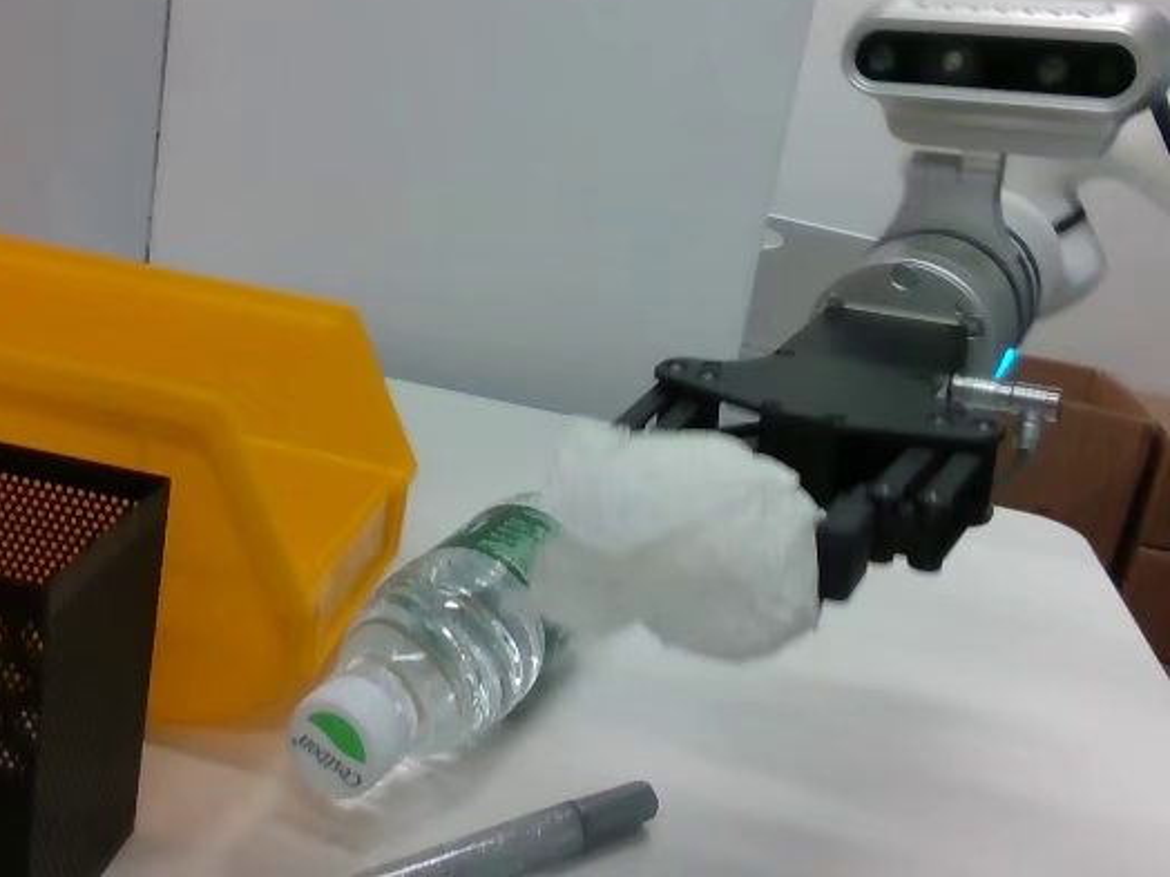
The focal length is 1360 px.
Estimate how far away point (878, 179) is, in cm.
266.9
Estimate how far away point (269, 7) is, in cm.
87.0
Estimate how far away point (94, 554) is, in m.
0.328
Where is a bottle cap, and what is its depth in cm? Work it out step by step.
Position in the image: (353, 730)
Endpoints: (306, 776), (389, 694)
Apparent size = √((389 - 306)² + (776 - 694)²) = 117 px
Actual size ≈ 3.4 cm
Depth = focal length · actual size / apparent size = 1360 · 3.4 / 117 = 39.5 cm
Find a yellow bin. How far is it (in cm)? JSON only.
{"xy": [25, 364], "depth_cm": 42.1}
